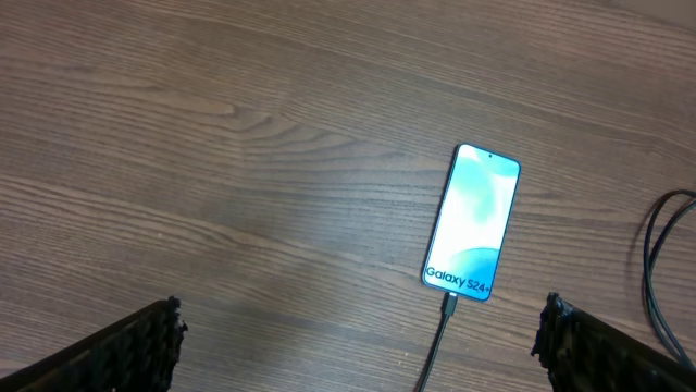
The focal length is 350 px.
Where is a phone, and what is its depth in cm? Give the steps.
Pixel: (460, 267)
Edge pixels: (454, 292), (490, 151)
Span in pixels = √((490 − 454)² + (292 − 151)²) = 146 px
Physical span ≈ 15.7 cm
Distance from the camera = focal length × physical span / span in pixels = 350 × 15.7 / 146 = 37.6 cm
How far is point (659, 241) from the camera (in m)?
0.404
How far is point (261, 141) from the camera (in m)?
0.368
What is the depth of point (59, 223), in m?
0.337
